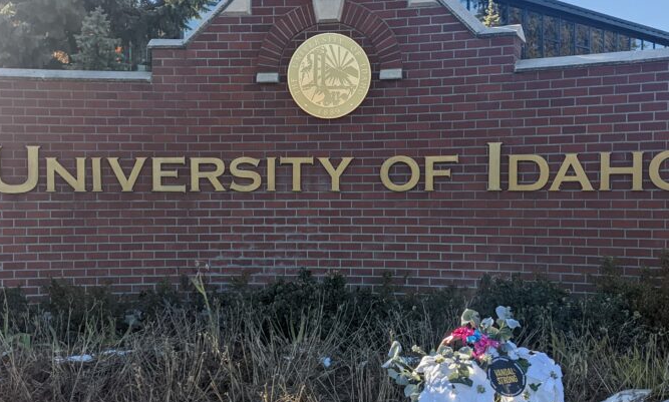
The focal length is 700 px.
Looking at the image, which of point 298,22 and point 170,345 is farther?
point 298,22

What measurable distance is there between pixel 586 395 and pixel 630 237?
2436 mm

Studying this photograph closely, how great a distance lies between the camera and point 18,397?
400cm

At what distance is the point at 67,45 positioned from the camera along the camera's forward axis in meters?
10.1

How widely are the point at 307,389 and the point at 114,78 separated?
4.18m

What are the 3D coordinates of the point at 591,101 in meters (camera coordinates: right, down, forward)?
(2.30, -0.89, 6.34)

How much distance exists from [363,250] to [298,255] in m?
0.65

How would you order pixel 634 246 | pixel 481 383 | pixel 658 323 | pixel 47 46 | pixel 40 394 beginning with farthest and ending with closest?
pixel 47 46, pixel 634 246, pixel 658 323, pixel 40 394, pixel 481 383

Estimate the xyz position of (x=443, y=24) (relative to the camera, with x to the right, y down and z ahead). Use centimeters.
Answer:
(103, -167, 671)

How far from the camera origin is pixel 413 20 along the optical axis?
6762mm

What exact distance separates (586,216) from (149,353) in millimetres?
3961

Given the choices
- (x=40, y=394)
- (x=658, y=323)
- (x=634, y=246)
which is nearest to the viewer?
(x=40, y=394)

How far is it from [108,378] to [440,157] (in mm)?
3674

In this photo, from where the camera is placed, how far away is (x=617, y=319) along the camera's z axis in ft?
17.2

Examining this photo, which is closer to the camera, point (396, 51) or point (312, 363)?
point (312, 363)

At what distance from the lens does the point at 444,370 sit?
318 centimetres

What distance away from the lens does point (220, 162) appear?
6.95m

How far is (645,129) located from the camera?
6186 mm

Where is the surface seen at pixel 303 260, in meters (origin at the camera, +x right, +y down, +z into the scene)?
(-0.31, 0.58, 6.94)

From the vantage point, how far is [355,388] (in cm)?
427

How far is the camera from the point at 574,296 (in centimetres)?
626

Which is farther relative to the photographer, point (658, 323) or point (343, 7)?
point (343, 7)

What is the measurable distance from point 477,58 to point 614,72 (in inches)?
47.3
